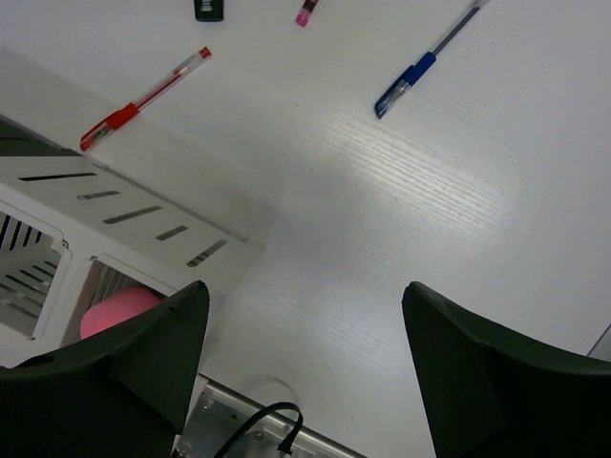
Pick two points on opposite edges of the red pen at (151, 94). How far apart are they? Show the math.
Physical span ~ 14.7 cm
Edge pixels: (80, 146), (210, 52)
Span in the image = sqrt((210 - 80)**2 + (146 - 52)**2) = 160 px
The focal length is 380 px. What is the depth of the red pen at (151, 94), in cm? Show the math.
Distance from the camera = focal length * physical span / span in the image = 380 * 14.7 / 160 = 34.9 cm
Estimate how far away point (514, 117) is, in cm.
31.7
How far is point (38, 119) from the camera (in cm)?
34.8
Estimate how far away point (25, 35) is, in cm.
33.4
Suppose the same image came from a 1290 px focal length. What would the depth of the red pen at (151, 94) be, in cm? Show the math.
Distance from the camera = focal length * physical span / span in the image = 1290 * 14.7 / 160 = 118.5 cm
